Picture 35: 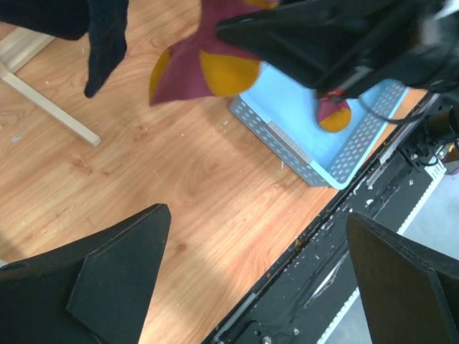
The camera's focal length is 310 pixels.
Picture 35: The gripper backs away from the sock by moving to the left.
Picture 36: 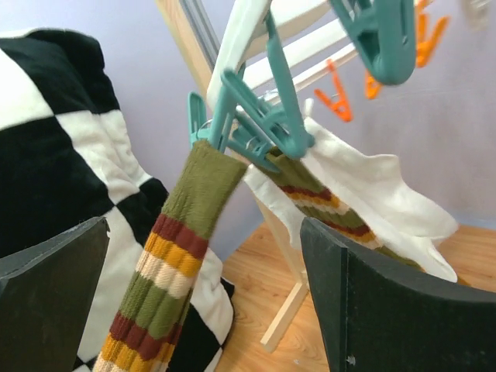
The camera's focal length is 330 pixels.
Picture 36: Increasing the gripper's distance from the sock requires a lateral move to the right.
